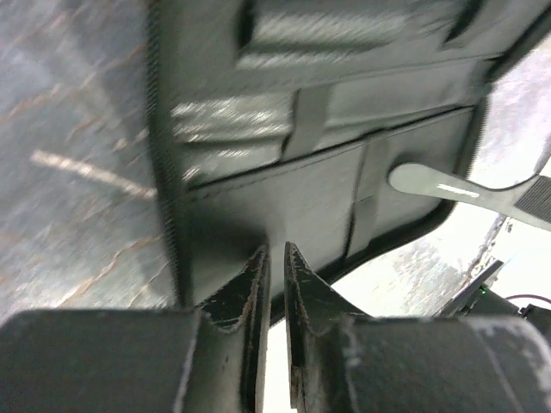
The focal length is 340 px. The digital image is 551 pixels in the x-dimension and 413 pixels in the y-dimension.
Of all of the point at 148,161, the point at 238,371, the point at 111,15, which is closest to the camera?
the point at 238,371

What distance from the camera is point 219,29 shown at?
3.47 inches

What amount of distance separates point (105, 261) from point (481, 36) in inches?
7.73

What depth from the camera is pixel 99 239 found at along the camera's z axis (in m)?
0.107

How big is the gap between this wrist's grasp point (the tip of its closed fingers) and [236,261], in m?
0.018

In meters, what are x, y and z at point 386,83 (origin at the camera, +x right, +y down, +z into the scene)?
(0.046, -0.055, 0.147)

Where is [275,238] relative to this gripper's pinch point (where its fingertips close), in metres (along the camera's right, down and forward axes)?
(0.000, -0.004, 0.005)

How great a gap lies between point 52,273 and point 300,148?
0.096m

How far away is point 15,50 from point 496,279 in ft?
2.346

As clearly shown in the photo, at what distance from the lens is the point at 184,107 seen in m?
0.096

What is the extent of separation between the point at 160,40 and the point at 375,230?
0.557ft

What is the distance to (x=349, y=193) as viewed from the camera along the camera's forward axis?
17.4 cm

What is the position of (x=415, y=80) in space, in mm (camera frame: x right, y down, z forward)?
(65, -61, 161)

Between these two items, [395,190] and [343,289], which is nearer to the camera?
[395,190]

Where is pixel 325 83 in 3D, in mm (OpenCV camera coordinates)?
(16, -45, 123)

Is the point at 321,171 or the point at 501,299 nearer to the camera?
the point at 321,171

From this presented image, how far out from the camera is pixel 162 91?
0.091 metres

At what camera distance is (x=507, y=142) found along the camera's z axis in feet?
1.057

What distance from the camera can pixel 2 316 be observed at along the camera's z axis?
9.9 cm

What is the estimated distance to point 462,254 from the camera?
41.7cm

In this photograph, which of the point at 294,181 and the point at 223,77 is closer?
the point at 223,77

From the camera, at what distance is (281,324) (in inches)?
8.19

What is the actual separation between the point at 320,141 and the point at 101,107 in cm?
8.3

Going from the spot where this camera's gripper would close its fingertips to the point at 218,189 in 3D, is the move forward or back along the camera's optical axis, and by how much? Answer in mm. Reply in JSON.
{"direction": "back", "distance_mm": 29}

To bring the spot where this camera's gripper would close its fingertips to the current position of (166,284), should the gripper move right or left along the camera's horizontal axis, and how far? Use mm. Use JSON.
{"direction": "left", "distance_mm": 44}

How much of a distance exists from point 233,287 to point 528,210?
0.210 metres

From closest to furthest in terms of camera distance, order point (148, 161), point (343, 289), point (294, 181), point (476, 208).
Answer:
point (148, 161) → point (294, 181) → point (343, 289) → point (476, 208)
